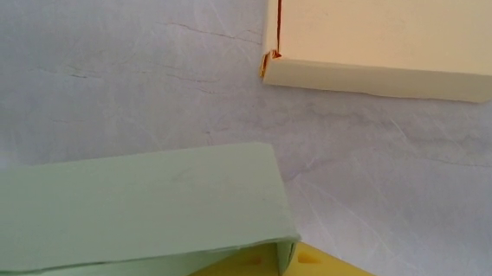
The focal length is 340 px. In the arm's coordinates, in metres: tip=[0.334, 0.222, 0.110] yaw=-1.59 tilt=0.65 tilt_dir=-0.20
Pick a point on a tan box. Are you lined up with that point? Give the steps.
Tan box: at (422, 10)
Spot straight below the gripper: (254, 227)
Gap right in the picture ~ 0.084 m
Gap up in the picture ~ 0.111 m
Picture right, in the arm's axes = (cos(yaw), sin(yaw)) = (cos(-1.59), sin(-1.59)) = (-0.019, -1.000)
Picture up, in the arm's axes = (-sin(yaw), cos(yaw)) = (1.000, -0.019)
Move = gap right * picture right + gap up * picture up = 0.084 * (-0.019, -1.000) + 0.111 * (1.000, -0.019) = (0.109, -0.086) m
Target = tip + move = (0.334, 0.222) + (0.109, -0.086) = (0.443, 0.136) m
Length of the move = sqrt(0.109**2 + (-0.086)**2) = 0.139 m
Lined up (within 0.02 m)? 0.139 >= 0.02, so no
